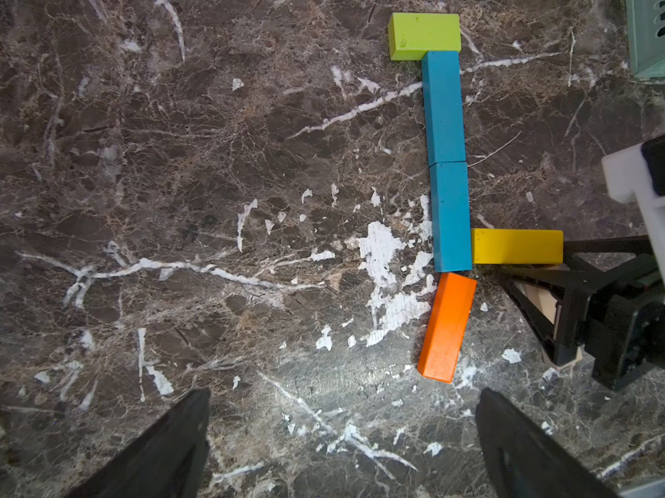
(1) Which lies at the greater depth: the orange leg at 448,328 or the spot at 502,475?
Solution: the orange leg at 448,328
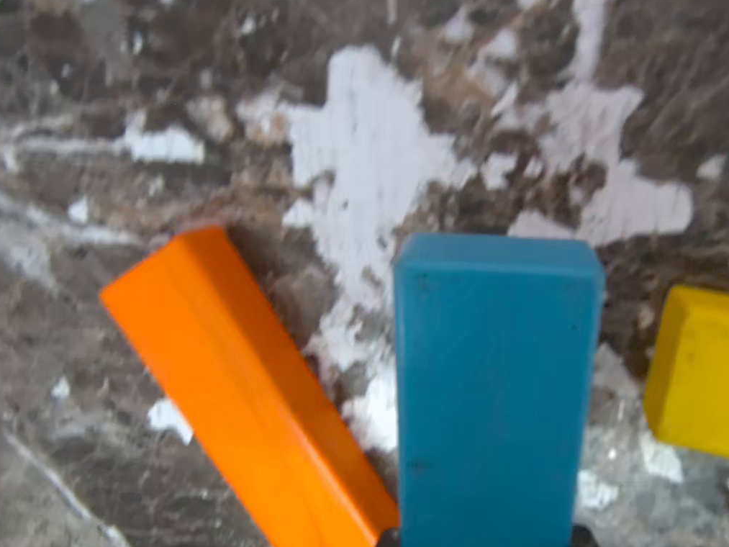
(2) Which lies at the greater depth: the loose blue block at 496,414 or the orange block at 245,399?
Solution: the orange block
